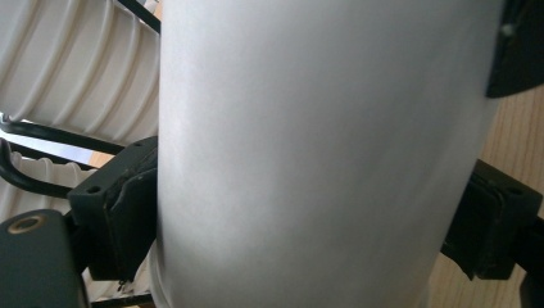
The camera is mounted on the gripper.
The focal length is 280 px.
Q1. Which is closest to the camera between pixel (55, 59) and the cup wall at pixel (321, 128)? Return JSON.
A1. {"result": "cup wall at pixel (321, 128)"}

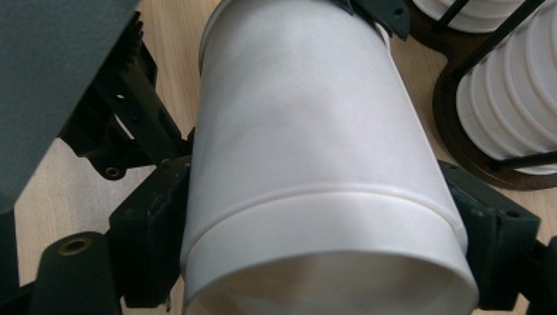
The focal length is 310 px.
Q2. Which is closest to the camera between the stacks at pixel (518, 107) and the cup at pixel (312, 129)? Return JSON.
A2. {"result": "cup"}

